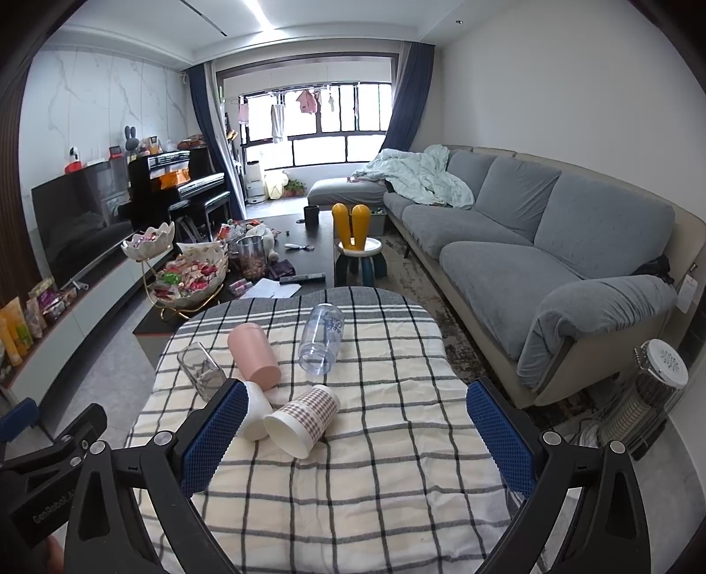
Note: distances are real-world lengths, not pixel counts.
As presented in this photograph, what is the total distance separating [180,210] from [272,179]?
2553mm

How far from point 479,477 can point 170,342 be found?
63.9 cm

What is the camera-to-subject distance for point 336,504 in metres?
0.259

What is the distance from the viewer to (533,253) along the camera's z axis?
108.6 cm

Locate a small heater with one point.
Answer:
(653, 398)

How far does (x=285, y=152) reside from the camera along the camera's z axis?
13.531ft

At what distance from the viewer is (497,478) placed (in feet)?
0.872

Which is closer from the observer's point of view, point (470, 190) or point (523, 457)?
point (523, 457)

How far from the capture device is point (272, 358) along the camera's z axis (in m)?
0.408

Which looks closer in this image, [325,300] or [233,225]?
[325,300]

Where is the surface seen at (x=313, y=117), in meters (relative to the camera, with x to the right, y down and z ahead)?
(-0.730, -3.146, 3.777)

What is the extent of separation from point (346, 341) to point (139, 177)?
252.4cm

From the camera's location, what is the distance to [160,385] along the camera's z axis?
0.401m

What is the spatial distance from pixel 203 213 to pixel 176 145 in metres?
1.156

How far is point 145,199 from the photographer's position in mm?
1776

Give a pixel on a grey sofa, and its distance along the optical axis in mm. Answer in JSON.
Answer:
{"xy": [552, 247], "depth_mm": 1086}

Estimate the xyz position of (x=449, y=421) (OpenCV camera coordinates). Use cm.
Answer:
(13.5, 17.1, 35.4)

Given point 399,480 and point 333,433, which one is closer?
point 399,480

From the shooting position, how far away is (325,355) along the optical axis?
1.399 ft
